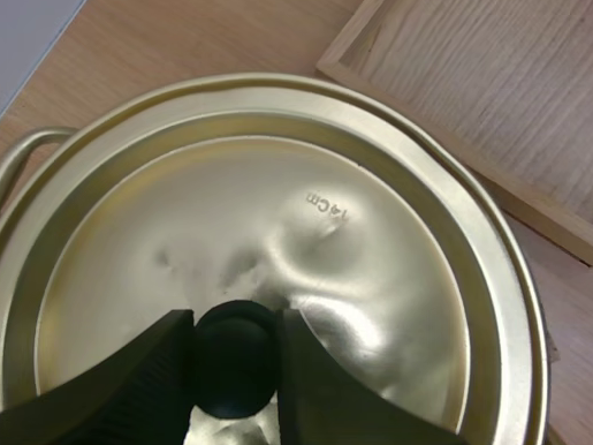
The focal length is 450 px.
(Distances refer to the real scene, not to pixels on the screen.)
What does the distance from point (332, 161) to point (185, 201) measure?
48 mm

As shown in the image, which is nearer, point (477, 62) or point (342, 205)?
point (342, 205)

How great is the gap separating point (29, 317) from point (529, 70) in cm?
23.4

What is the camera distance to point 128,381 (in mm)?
78

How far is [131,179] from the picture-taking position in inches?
5.68

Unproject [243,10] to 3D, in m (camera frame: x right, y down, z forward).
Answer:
(-0.029, -0.117, 0.244)

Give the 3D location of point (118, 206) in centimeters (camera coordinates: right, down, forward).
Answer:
(-5.8, -0.5, 14.4)

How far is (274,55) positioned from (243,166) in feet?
0.40

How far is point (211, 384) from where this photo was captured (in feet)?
0.37

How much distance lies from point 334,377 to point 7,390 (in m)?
0.11

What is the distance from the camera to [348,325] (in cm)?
13.8

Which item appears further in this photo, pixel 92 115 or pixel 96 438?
pixel 92 115

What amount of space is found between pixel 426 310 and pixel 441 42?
0.480ft

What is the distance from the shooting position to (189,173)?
0.473ft

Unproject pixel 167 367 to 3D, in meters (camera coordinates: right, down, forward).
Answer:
(-0.028, 0.032, 0.097)

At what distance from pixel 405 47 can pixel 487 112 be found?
0.05 meters

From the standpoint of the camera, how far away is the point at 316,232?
5.55 inches

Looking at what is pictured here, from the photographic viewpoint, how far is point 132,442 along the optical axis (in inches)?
3.09

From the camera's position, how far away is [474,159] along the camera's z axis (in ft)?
0.65

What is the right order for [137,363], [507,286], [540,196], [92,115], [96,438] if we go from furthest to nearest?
[92,115] > [540,196] > [507,286] > [137,363] > [96,438]

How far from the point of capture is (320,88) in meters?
0.14

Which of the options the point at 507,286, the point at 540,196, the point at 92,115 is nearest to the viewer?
the point at 507,286

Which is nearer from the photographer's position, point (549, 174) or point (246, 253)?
point (246, 253)
